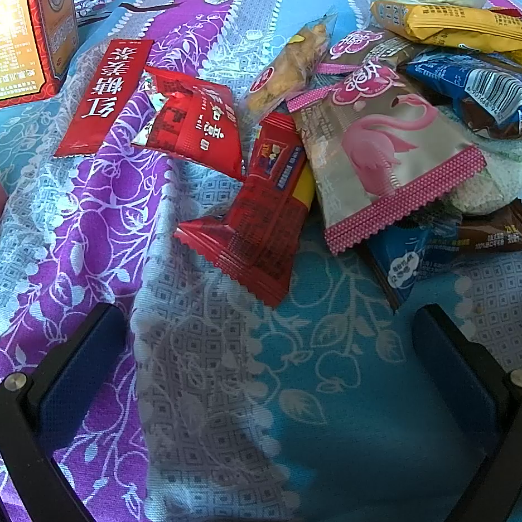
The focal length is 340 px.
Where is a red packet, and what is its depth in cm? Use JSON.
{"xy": [256, 224], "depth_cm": 10.6}
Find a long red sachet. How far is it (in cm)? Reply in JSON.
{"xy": [108, 98], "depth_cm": 16.6}
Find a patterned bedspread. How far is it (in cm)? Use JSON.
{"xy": [217, 425], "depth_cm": 7.8}
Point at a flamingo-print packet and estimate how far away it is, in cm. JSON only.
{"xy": [384, 151], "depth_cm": 10.3}
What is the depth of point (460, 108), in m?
0.119
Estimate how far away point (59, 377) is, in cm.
6.4
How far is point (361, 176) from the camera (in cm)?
10.5
